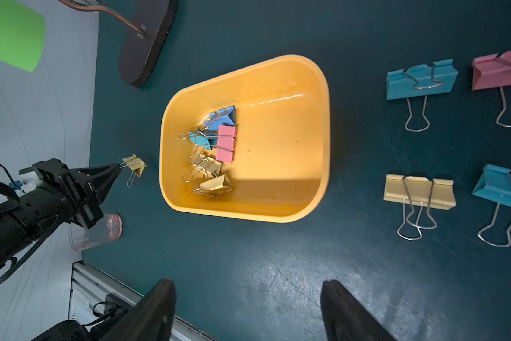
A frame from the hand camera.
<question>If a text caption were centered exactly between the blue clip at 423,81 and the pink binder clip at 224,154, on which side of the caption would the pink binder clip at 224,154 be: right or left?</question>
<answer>left</answer>
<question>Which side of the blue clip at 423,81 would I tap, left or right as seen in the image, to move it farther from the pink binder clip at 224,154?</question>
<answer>left</answer>
